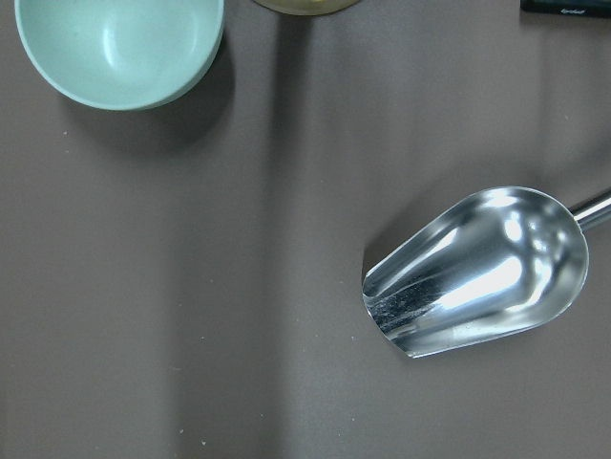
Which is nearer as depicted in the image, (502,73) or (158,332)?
(502,73)

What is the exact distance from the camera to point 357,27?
321 mm

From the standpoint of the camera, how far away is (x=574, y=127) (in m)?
0.316

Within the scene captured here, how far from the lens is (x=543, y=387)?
0.325 m

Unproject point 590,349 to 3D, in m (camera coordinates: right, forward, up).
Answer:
(0.208, 0.322, -0.089)

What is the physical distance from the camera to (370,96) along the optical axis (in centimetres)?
32.2

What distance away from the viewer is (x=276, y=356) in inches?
13.15

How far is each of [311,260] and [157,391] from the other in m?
0.157

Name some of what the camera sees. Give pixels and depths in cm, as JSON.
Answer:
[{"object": "metal scoop", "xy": [478, 270], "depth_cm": 30.4}]

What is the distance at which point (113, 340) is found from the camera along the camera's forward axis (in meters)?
0.340

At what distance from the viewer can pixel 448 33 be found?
31.8 cm

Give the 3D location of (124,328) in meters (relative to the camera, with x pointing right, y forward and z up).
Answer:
(-0.140, 0.339, -0.077)

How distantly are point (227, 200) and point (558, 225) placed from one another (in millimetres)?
226

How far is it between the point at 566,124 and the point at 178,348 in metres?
0.330

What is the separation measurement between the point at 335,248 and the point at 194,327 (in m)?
0.123

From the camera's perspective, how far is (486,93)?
1.044 feet

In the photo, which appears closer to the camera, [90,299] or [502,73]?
[502,73]
